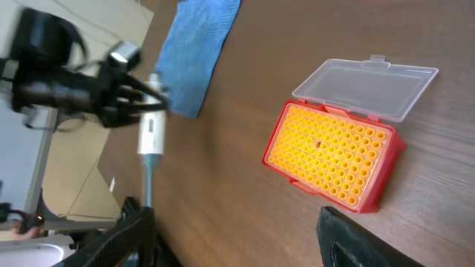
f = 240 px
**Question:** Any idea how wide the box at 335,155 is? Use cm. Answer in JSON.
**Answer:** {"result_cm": 11.8}

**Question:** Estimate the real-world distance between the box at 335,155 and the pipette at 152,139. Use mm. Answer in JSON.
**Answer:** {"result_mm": 245}

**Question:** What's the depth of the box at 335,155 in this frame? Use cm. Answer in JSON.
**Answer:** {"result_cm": 23.8}

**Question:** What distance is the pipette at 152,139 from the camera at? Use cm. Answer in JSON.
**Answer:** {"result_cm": 35.0}

